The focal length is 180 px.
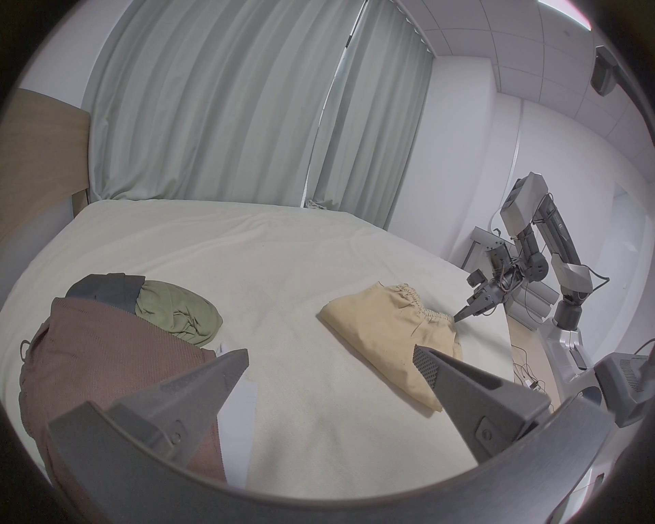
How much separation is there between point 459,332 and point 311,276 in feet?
1.342

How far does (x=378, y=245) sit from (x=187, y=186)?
1143 millimetres

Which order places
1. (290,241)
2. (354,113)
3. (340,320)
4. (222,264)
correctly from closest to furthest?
(340,320), (222,264), (290,241), (354,113)

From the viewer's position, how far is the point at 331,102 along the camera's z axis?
104.3cm

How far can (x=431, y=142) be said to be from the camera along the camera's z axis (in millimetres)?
1692

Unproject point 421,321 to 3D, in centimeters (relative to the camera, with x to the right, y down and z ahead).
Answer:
(20.4, 12.8, 34.6)

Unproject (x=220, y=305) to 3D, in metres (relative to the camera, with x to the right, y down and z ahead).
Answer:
(-0.184, 0.074, 0.272)

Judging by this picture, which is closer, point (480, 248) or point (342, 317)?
point (342, 317)

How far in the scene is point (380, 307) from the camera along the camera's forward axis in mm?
345

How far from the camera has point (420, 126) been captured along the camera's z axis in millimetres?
1701

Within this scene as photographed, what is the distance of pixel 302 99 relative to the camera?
0.927m

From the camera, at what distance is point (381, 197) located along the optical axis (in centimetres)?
185.3

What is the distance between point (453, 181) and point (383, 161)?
2.916 feet

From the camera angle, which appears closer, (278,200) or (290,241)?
(290,241)

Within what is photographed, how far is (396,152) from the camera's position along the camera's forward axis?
1730mm

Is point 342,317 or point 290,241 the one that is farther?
point 290,241

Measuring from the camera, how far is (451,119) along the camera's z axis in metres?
1.474

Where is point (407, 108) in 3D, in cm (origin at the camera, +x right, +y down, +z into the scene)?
(88.3, -170.3, 145.5)

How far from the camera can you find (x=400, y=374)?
8.58 inches

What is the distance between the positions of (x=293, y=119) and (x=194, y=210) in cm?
87.5

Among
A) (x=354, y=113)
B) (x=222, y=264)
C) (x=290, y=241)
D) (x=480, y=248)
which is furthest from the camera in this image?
(x=480, y=248)

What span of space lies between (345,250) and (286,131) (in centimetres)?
95.1

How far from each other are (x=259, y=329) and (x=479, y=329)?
576mm
